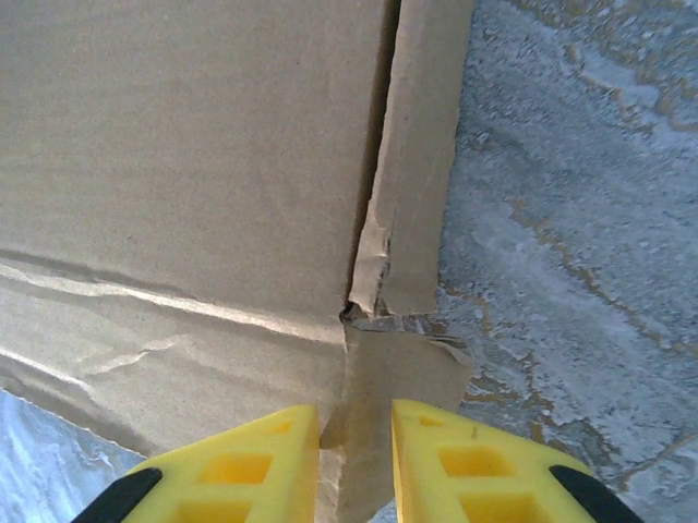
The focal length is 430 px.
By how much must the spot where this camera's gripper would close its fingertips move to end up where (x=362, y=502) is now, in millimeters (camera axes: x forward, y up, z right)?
(11, -24, 2)

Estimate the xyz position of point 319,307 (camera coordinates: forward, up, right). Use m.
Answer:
(0.098, -0.010, -0.007)

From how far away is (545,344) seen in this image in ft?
0.399

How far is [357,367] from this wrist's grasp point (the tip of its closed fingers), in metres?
0.012

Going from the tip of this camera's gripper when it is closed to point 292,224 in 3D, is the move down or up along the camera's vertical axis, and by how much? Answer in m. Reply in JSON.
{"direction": "up", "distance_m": 0.044}

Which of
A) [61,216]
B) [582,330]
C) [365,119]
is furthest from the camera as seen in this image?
[61,216]

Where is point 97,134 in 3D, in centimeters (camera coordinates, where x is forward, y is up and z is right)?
(13.9, 4.2, -8.3)

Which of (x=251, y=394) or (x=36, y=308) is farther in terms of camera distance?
(x=36, y=308)

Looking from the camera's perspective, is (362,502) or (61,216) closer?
(362,502)

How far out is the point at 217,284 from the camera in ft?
0.368

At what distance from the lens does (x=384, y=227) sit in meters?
0.093

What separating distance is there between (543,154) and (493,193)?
0.018 metres

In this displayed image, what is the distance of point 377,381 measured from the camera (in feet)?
0.326

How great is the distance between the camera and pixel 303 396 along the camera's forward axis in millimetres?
101

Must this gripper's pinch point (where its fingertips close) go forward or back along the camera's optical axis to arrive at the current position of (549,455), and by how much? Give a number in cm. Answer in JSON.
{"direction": "back", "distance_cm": 2.7}

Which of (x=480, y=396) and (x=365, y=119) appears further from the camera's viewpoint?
(x=480, y=396)

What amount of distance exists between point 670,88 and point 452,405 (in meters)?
0.107

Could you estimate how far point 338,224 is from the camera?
9.7 cm

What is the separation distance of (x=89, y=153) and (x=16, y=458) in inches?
7.55

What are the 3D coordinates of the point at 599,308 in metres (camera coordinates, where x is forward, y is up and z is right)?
(0.117, -0.013, 0.069)

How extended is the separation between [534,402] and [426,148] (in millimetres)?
78

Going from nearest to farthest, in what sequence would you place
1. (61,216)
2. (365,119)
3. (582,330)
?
(365,119) → (582,330) → (61,216)

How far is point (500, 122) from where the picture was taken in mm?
132

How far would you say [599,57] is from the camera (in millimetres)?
122

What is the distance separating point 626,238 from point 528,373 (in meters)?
0.046

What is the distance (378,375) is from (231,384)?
41 mm

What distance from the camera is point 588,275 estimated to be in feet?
0.389
